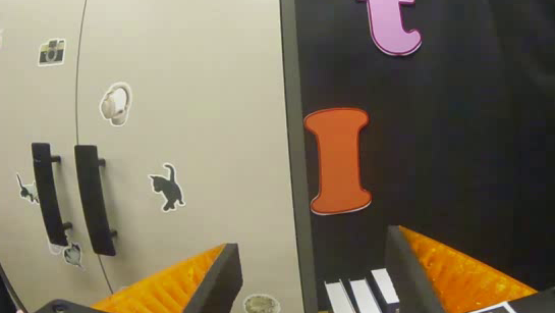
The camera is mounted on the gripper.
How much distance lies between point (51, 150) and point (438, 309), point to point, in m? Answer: 0.419 m
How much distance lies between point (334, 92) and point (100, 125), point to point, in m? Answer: 0.688 m
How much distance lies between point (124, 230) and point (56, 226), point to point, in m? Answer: 0.089 m
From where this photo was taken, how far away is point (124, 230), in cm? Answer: 34.8 cm
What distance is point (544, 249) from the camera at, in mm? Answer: 735 mm
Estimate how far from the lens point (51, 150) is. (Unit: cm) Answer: 33.5 cm
